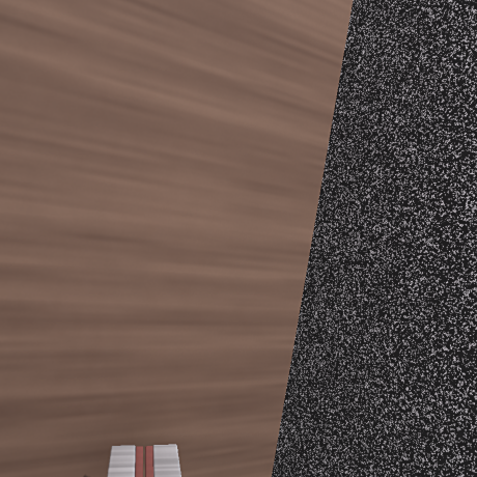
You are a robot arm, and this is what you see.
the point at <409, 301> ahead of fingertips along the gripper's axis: 30.5 cm
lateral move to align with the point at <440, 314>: 28.3 cm right
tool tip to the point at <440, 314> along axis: 27.3 cm
